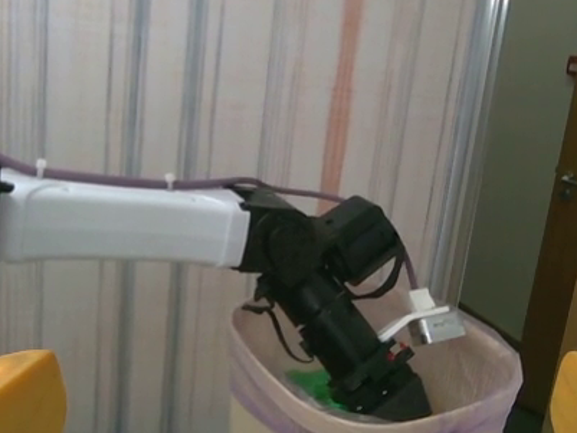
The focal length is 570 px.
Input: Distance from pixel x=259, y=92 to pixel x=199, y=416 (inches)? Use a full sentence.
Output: As the crow flies, pixel x=199, y=416 to pixel x=259, y=92 is 19.9 inches.
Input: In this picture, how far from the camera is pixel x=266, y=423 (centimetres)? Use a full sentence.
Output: From the viewpoint of this photo, pixel x=266, y=423 is 49.1 centimetres away.
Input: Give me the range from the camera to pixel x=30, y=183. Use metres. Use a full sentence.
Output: Pixel x=30, y=183 sits 0.387 metres from the camera.
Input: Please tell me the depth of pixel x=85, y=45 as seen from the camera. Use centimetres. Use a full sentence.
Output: The camera is separated from pixel x=85, y=45 by 67.9 centimetres.
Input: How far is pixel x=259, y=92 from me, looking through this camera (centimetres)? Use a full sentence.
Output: Pixel x=259, y=92 sits 78.5 centimetres from the camera.
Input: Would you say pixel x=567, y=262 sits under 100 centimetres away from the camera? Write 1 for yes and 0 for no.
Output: 0
